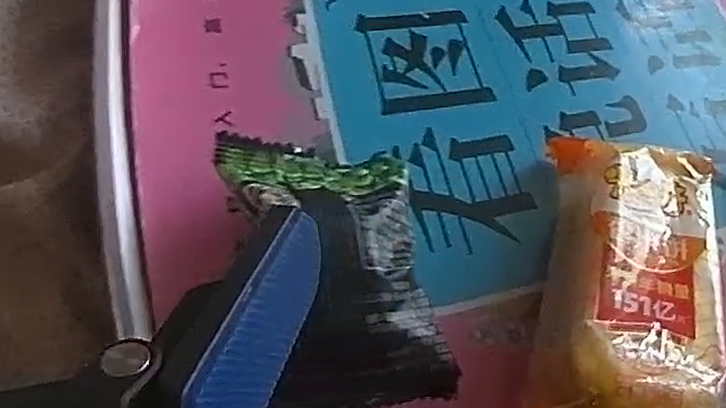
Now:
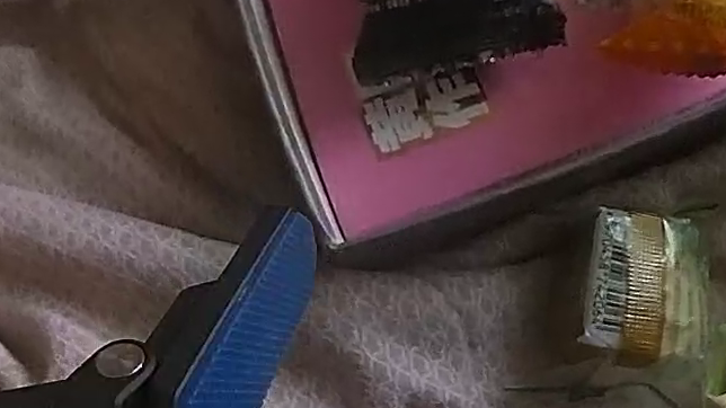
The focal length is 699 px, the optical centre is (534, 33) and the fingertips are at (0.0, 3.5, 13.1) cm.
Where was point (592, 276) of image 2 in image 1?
out of view
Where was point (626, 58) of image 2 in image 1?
out of view
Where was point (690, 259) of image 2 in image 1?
out of view
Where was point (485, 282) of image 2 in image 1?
out of view
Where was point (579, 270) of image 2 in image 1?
out of view
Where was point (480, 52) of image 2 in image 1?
[367, 398]
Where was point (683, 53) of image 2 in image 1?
out of view
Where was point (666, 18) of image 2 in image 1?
out of view
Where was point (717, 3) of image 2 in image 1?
out of view
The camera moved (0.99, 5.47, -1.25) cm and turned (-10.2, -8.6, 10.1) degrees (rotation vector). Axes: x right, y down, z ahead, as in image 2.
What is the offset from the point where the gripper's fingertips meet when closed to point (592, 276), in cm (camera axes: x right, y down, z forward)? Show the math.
In image 1: out of view, so can't triangulate
Depth ≈ 13.4 cm
Right of the camera ≈ 1.2 cm
Down from the camera ≈ 4.9 cm
Offset = (right, down, depth) - fingertips = (1.2, 4.9, 13.4) - (0.0, 3.5, 13.1) = (1.2, 1.4, 0.3) cm
Between the fingers? maybe
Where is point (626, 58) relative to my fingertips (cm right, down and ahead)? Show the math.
In image 1: out of view, so can't triangulate
Depth ≈ 15.8 cm
Right of the camera = (x - centre x) × depth / focal length = (626 - 534) × 15.8 / 699 = 2.1 cm
Down from the camera = (y - centre y) × depth / focal length = (58 - 33) × 15.8 / 699 = 0.6 cm
Offset = (right, down, depth) - fingertips = (2.1, 0.6, 15.8) - (0.0, 3.5, 13.1) = (2.1, -2.9, 2.7) cm
Between the fingers? no
